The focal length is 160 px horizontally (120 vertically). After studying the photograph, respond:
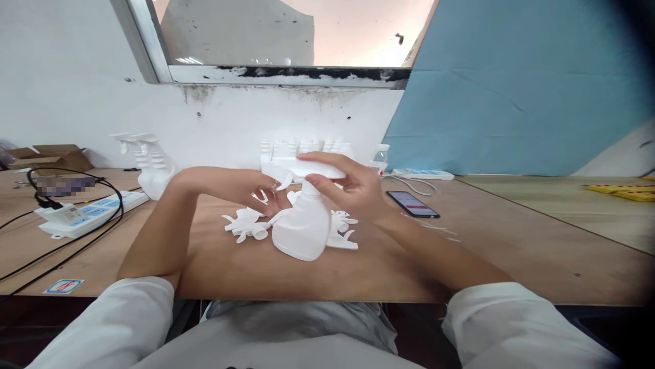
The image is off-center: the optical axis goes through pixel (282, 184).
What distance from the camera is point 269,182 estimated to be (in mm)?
225

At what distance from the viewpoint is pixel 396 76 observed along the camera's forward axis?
558 mm

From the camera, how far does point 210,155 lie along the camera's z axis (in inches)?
27.89

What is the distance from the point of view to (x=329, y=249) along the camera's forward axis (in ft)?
1.13

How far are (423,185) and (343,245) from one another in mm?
546

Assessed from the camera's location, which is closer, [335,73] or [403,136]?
[335,73]

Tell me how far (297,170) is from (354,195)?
0.07 metres

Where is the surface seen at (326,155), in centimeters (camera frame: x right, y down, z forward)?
(4.7, -4.2, 17.4)

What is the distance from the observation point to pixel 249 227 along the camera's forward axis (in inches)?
14.81

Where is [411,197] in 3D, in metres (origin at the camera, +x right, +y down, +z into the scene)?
(0.427, 0.054, 0.539)

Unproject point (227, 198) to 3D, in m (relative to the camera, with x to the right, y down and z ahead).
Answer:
(-0.070, 0.022, 0.204)

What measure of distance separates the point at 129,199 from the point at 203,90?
0.53 metres

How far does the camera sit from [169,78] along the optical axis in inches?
22.45

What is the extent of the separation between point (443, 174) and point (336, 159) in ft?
2.78

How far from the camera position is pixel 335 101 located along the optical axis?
578 millimetres

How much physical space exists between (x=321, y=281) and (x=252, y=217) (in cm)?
22.7

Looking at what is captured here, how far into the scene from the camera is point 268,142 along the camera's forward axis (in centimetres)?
61.7

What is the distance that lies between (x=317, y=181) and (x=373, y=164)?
1.303 ft

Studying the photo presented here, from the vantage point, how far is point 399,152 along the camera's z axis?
2.358 ft
